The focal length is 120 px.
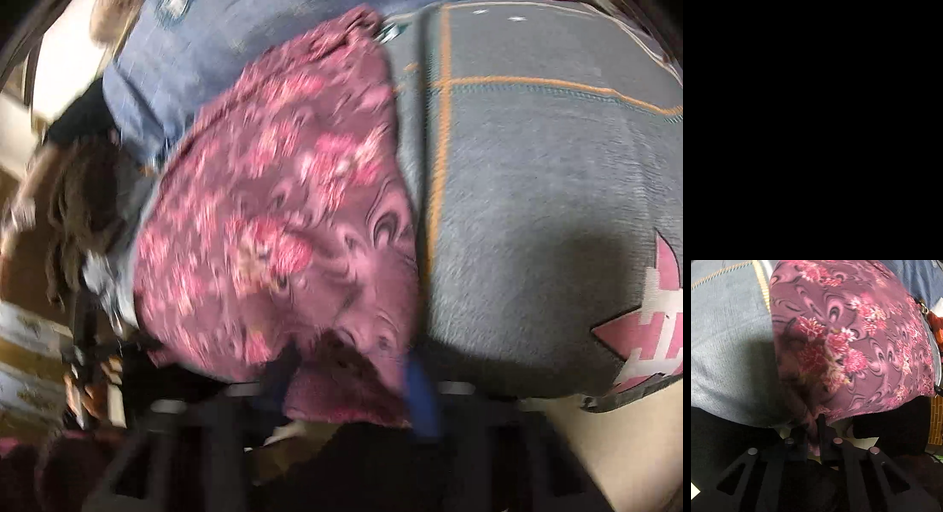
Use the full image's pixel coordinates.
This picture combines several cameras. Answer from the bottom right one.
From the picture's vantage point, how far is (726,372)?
3.04 inches

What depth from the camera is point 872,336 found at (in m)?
0.114

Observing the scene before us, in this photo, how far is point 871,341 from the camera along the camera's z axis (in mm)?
114

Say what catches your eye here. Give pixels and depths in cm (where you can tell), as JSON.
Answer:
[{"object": "maroon floral garment", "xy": [848, 341], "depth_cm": 10.5}, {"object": "grey blanket", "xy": [712, 337]}]

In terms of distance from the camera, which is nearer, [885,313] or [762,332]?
[762,332]

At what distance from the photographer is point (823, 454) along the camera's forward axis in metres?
0.069

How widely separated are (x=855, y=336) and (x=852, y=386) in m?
0.050

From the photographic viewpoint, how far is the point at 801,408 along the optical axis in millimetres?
100

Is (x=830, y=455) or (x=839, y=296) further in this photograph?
(x=839, y=296)

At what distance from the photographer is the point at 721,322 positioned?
2.70 inches

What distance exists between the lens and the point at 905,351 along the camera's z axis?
0.139 meters

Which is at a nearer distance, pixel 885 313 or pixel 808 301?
pixel 808 301

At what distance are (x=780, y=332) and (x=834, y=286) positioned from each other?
0.256 ft

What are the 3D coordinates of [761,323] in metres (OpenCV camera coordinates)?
(-0.047, -0.053, 0.082)

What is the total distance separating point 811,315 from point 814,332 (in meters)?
0.015

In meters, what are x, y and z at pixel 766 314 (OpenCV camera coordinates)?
(-0.043, -0.061, 0.082)

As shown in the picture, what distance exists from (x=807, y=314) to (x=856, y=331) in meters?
0.052

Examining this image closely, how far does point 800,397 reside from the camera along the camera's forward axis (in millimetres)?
104
